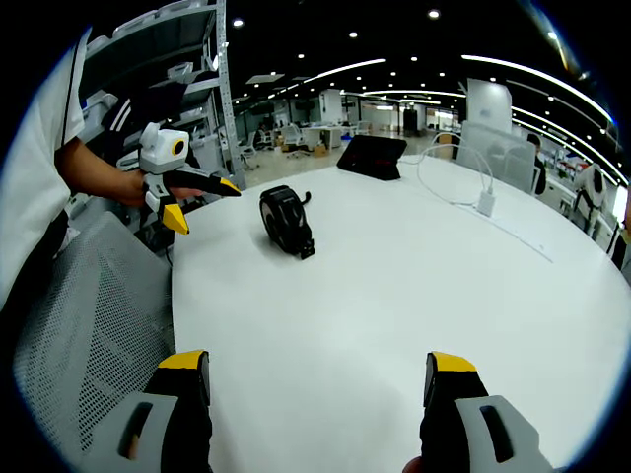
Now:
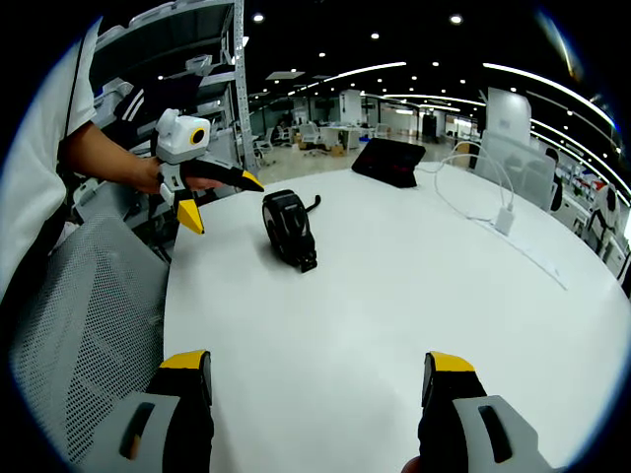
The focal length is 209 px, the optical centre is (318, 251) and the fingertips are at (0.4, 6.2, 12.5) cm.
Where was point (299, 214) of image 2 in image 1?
[296, 206]
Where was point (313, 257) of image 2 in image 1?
[311, 245]
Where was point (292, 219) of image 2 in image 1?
[290, 210]
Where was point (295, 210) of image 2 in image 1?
[292, 202]
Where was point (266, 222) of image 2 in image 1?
[265, 216]
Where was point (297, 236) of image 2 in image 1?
[295, 227]
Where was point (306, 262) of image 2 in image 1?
[304, 250]
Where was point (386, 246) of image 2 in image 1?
[377, 232]
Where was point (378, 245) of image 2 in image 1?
[369, 232]
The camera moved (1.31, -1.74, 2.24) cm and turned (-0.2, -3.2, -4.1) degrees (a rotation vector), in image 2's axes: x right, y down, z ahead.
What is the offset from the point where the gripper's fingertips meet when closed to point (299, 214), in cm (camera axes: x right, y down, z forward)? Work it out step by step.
In image 1: (296, 206)
Lens distortion: small
With the camera's turn undone = (296, 206) rotated by (0.2, 3.2, 4.1) degrees = (311, 204)
Shift in x = 311 - 299 = 12 px
Pixels from centre = 311 - 318 = -7 px
Depth = (focal length * move right - pixels from centre * move ahead) / shift = (209 * 1.31 - (-7) * 2.24) / 12 = (273.79 - (-15.68)) / 12 = 289.47 / 12 = 24.1 cm
Right of the camera ≈ -2.3 cm
Down from the camera ≈ -4.4 cm
From the fingertips = (right, down, depth) - fingertips = (-2.3, -4.4, 24.1) - (0.4, 6.2, 12.5) = (-2.7, -10.6, 11.6) cm
Between the fingers? no
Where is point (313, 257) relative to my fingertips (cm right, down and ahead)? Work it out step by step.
In image 1: (311, 245)
Lens distortion: small
With the camera's turn undone = (311, 245) rotated by (0.2, 3.2, 4.1) degrees = (323, 244)
Shift in y = 244 - 257 = -13 px
Pixels from centre = 244 - 251 = -7 px
Depth = (focal length * move down - pixels from centre * move ahead) / shift = (209 * (-1.74) - (-7) * 2.24) / (-13) = (-363.66 - (-15.68)) / (-13) = -347.98 / (-13) = 26.8 cm
Right of the camera = (x - centre x) * depth / focal length = (313 - 318) * 26.8 / 209 = -0.6 cm
Down from the camera = (y - centre y) * depth / focal length = (257 - 251) * 26.8 / 209 = 0.8 cm
From the fingertips = (right, down, depth) - fingertips = (-0.6, 0.8, 26.8) - (0.4, 6.2, 12.5) = (-1.0, -5.4, 14.3) cm
Between the fingers? no
